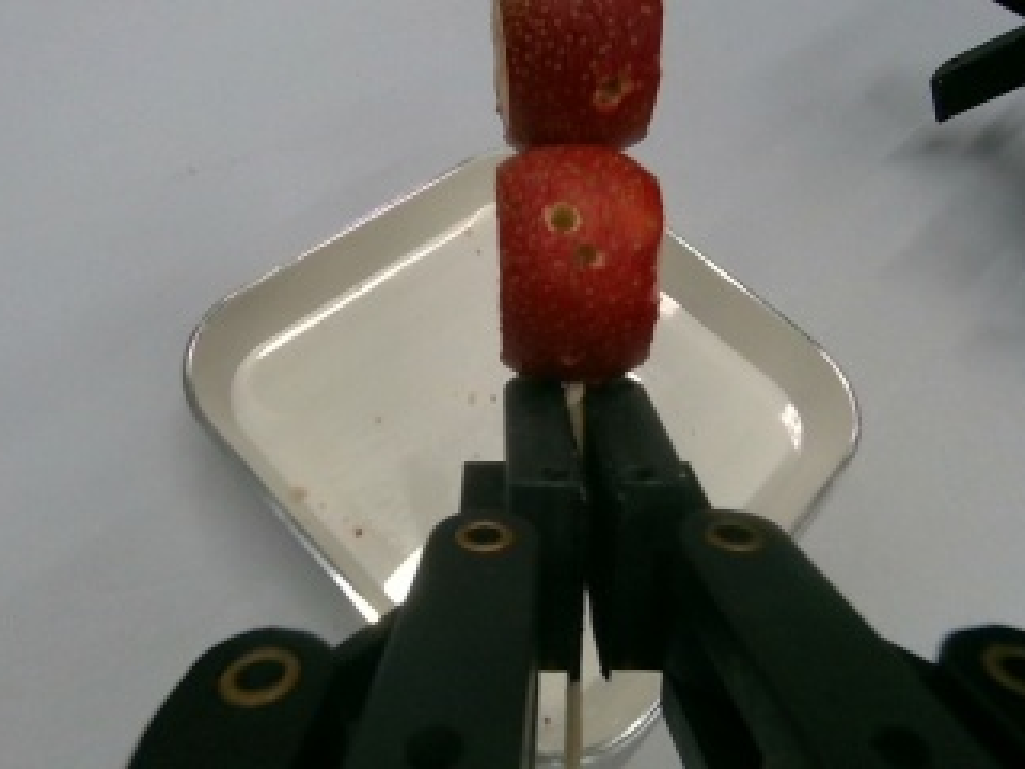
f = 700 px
With the gripper opened to 5 centimeters, will the fruit @ [578, 197] fit between the fingers?
yes
Please tell me how long the fruit @ [578, 197] is. Measure in centimeters. Tell me briefly.
Roughly 2.9 centimeters.
The fruit @ [578, 197] is how far from the camera? Measure in centimeters. Answer in a sentence.
It's about 8.3 centimeters away.
